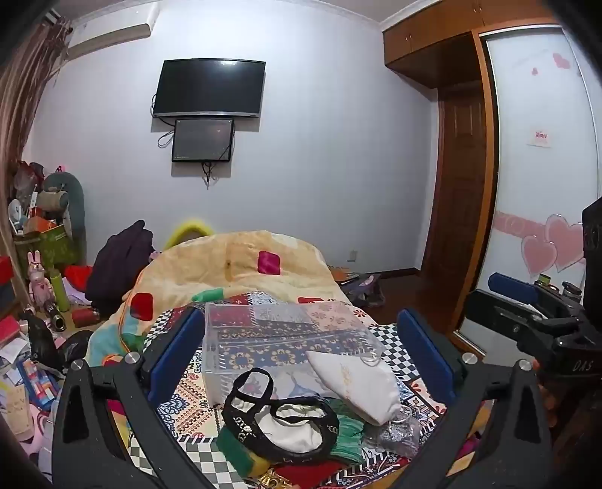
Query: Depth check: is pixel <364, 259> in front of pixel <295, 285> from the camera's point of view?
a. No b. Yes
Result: a
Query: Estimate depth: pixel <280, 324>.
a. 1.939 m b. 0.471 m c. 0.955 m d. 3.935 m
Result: b
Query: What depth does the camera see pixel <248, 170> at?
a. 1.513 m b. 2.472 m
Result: a
